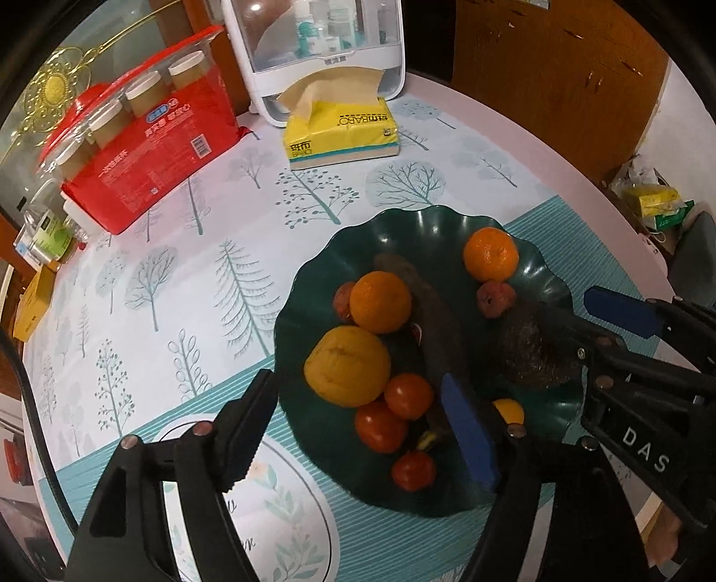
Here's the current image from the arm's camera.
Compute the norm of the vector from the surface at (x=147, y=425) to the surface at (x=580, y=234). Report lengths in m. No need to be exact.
0.50 meters.
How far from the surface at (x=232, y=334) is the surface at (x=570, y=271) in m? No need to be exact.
0.33 meters.
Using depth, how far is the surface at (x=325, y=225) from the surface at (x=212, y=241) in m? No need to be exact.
0.13 meters.
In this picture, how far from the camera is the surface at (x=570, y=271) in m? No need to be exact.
0.22 meters.
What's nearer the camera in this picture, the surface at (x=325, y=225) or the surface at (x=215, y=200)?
The surface at (x=325, y=225).
